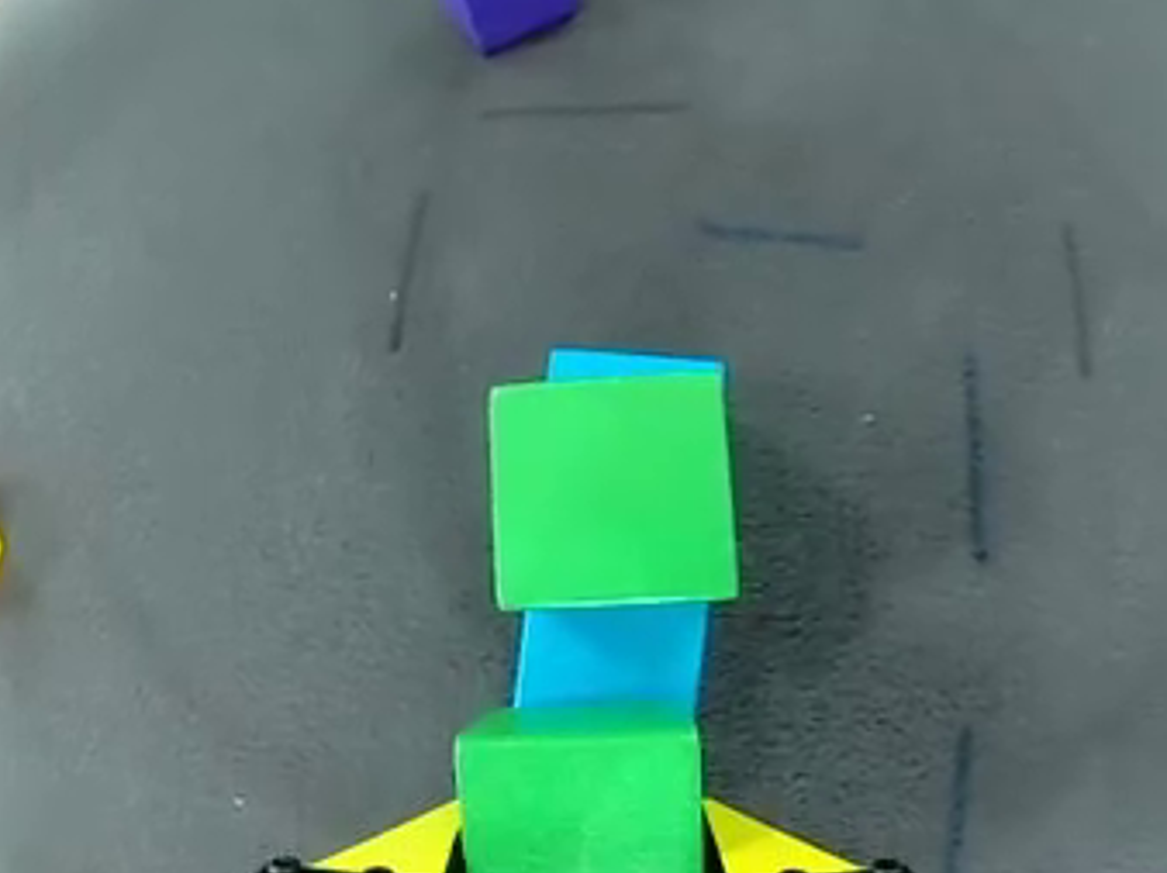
Q: Do you know how wide the green cube at <609, 467> is?
A: 3 cm
